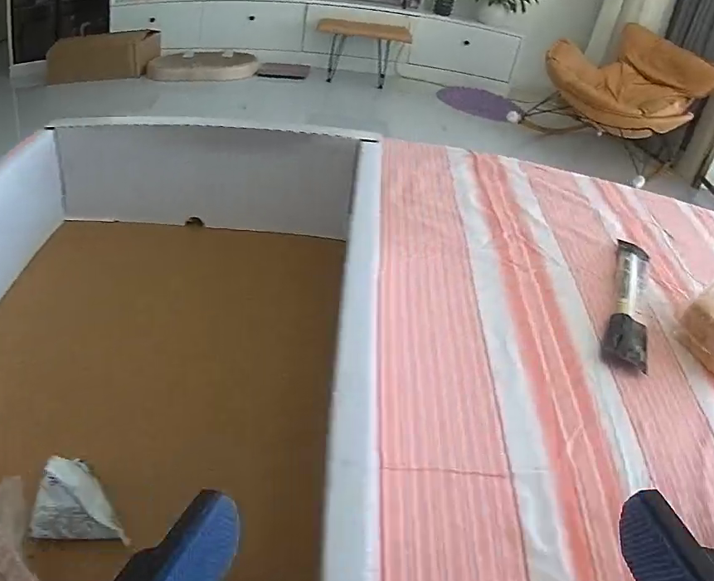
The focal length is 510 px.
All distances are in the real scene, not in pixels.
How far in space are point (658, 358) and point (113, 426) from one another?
41.8 cm

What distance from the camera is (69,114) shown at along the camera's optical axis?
209.0cm

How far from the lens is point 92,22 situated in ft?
8.15

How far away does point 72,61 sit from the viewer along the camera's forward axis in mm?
2316

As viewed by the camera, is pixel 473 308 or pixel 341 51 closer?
pixel 473 308

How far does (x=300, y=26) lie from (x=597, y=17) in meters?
1.66

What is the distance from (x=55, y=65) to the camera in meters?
2.32

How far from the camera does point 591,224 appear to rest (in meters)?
0.55

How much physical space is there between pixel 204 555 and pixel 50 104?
9.250 ft

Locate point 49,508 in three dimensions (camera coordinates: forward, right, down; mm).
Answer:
(219, -169, 107)

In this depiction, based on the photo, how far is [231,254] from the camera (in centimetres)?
41.9

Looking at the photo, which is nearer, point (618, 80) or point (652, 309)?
point (652, 309)

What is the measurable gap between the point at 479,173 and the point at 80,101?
2391mm

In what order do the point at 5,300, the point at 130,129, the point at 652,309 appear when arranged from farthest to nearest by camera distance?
1. the point at 652,309
2. the point at 130,129
3. the point at 5,300

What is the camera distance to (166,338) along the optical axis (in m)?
0.34

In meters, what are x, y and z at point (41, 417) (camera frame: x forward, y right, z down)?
(0.274, -0.205, 0.072)

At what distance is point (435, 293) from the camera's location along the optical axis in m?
0.41

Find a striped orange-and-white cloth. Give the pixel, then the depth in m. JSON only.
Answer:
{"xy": [502, 447], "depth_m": 0.295}
